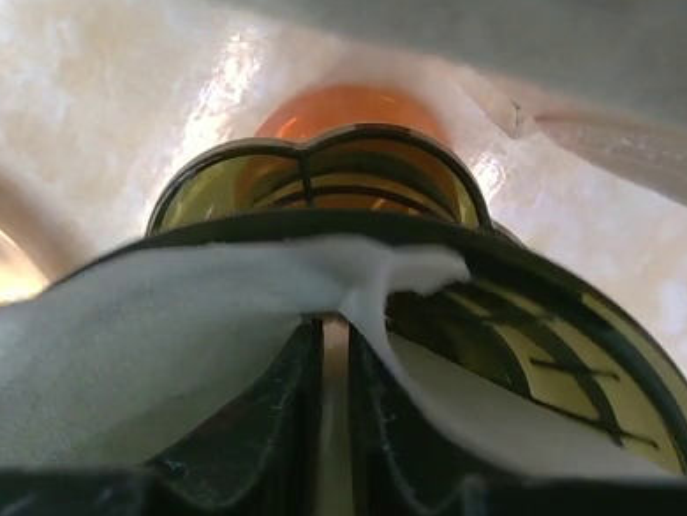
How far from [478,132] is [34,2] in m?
0.179

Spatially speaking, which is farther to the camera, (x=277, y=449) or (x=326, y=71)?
(x=326, y=71)

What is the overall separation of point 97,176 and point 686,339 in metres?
0.264

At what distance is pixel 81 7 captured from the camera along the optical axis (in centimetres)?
26.1

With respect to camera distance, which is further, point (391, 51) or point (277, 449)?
point (391, 51)

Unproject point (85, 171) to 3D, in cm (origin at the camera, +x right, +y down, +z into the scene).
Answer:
(-10.6, -3.5, 28.3)

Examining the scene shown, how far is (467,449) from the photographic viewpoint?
0.269ft

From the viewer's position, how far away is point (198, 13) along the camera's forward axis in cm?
26.0

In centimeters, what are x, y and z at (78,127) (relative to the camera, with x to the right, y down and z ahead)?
(-10.6, -5.2, 27.7)

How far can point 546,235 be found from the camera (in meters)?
0.289

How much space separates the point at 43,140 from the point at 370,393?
0.746ft

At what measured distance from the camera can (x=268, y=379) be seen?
10.8 cm

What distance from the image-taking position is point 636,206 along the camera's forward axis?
0.284 metres

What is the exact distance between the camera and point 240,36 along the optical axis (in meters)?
0.263

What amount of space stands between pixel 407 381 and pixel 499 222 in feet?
0.623

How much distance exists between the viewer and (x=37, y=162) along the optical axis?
28.2 cm

